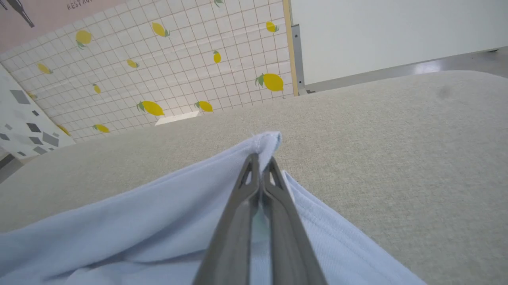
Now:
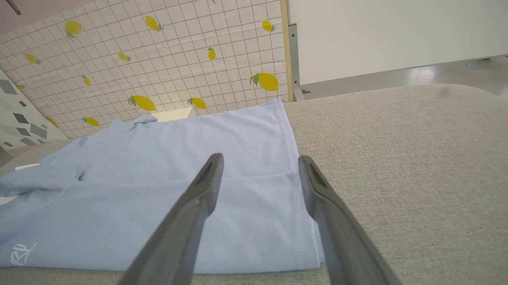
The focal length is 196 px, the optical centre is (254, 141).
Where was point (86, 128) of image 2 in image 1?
[96, 135]
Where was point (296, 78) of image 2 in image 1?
[300, 78]
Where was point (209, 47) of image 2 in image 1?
[215, 51]
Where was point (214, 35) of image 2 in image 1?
[219, 38]
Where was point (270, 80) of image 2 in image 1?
[275, 80]
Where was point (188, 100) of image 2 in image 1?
[195, 104]
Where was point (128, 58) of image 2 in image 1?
[137, 65]
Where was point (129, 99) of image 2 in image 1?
[138, 105]
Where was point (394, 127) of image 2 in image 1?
[404, 110]
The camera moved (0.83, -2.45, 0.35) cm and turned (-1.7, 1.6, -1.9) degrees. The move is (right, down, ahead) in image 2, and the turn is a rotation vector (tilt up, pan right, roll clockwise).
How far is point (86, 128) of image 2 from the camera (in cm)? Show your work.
In image 1: (96, 135)
Lens distortion: small
Corrected for the turn = (96, 135) rotated by (1.7, -1.6, 1.9) degrees = (87, 123)
Disparity in y = 123 − 128 = -5 px, too small to triangulate
Depth ≈ 104.0 cm
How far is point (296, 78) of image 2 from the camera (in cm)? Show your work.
In image 1: (300, 78)
Lens distortion: small
Corrected for the turn = (300, 78) rotated by (1.7, -1.6, 1.9) degrees = (297, 73)
Disparity in y = 73 − 78 = -5 px, too small to triangulate
Depth ≈ 101.8 cm
